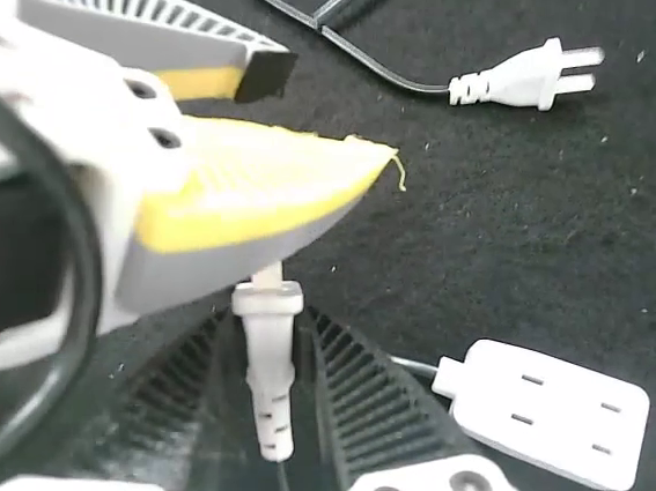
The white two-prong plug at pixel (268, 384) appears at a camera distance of 0.125m.
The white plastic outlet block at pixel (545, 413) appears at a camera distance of 0.150m.
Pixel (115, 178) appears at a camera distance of 0.061m.
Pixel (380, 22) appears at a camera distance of 0.226m.
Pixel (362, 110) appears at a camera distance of 0.210m.
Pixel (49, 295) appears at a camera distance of 0.068m.
